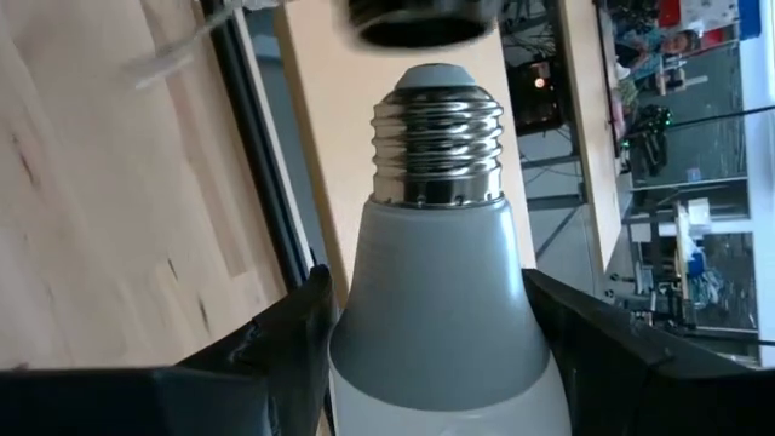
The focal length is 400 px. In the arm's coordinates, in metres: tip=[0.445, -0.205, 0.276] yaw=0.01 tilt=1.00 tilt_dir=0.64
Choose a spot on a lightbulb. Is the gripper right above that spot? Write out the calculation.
Lightbulb: pixel (438, 302)
Where the gripper would land: (102, 282)
Error right in the picture: about -0.023 m, after correcting for the viewing angle (in raw pixels, the point is right of the landing spot)
Error up in the picture: about -0.003 m
Picture right, in the arm's axes = (cos(yaw), sin(yaw)) = (cos(0.01), sin(0.01)) = (1.000, 0.010)
Picture up, in the arm's axes = (-sin(yaw), cos(yaw)) = (-0.010, 1.000)
Move = error right * picture right + error up * picture up = -0.023 * (1.000, 0.010) + (-0.003) * (-0.010, 1.000) = (-0.023, -0.003) m
Goal = tip + move = (0.445, -0.205) + (-0.023, -0.003) = (0.422, -0.208) m
Distance to move = sqrt((-0.023)^2 + (-0.003)^2) = 0.023 m
Lined up (within 0.02 m)? 0.023 >= 0.02, so no
